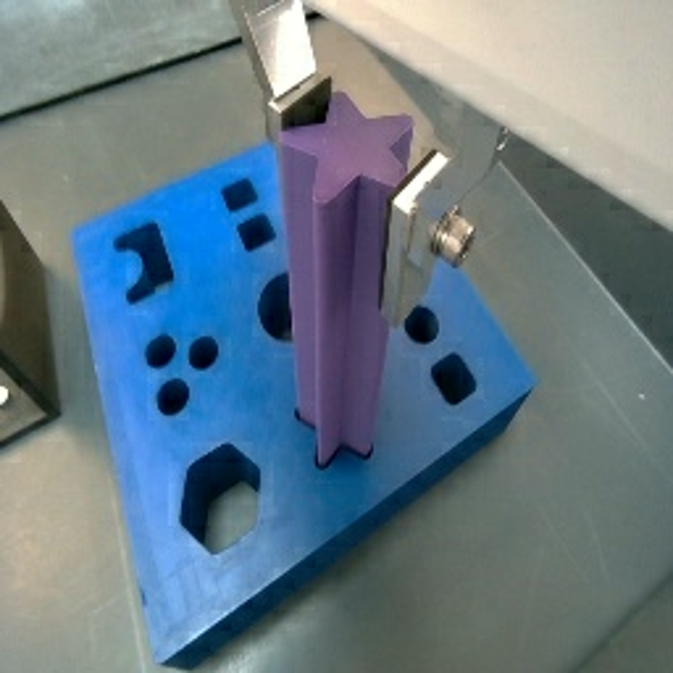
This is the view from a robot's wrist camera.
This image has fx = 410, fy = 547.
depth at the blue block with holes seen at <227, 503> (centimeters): 25.8
